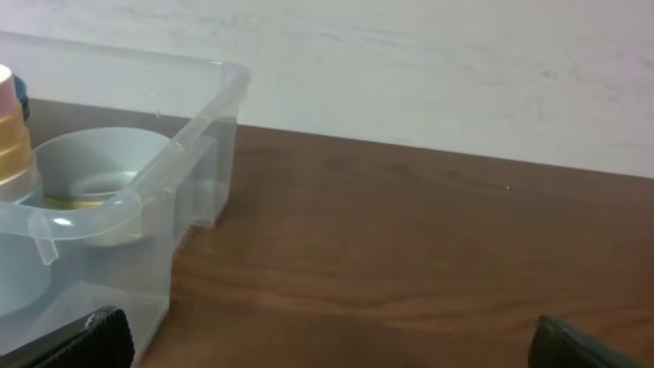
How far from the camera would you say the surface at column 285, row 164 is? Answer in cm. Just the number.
52.7

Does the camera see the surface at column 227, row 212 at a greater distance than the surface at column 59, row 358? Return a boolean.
true

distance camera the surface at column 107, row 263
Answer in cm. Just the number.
20.4

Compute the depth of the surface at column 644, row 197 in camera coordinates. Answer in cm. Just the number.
56.5

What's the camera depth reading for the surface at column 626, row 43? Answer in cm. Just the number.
53.5

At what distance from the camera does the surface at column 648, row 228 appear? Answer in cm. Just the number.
49.3

